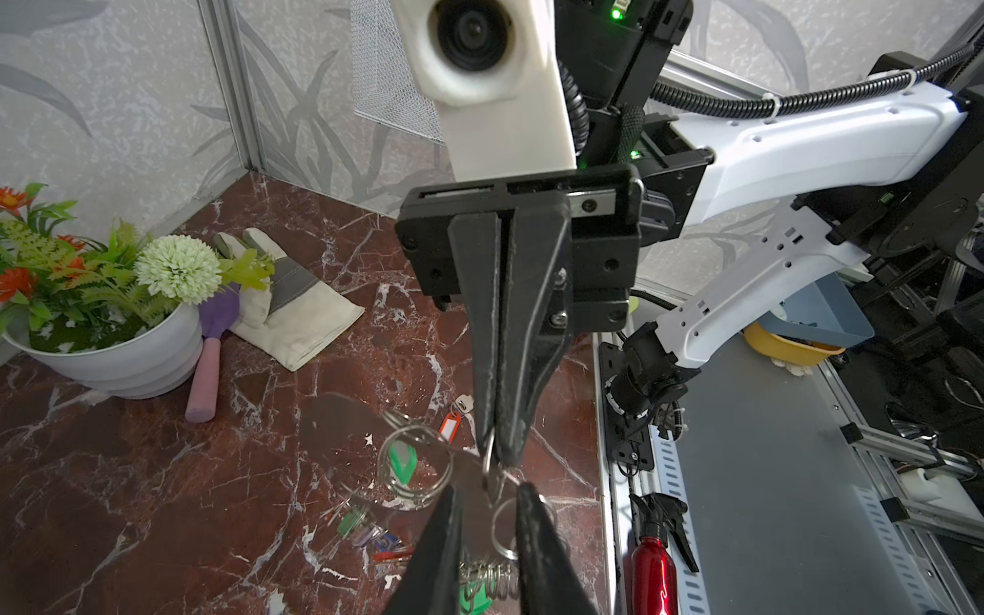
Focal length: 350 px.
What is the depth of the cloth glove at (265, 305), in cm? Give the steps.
Real size ≈ 13.4 cm
Edges: (241, 337), (297, 263)
Size in pixels = √((297 − 241)² + (337 − 263)²) = 93 px
Distance = focal length × real size ÷ size in pixels = 350 × 13.4 ÷ 93 = 50.4 cm
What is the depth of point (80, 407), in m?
0.369
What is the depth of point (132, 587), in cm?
30.1
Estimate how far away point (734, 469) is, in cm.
53.8
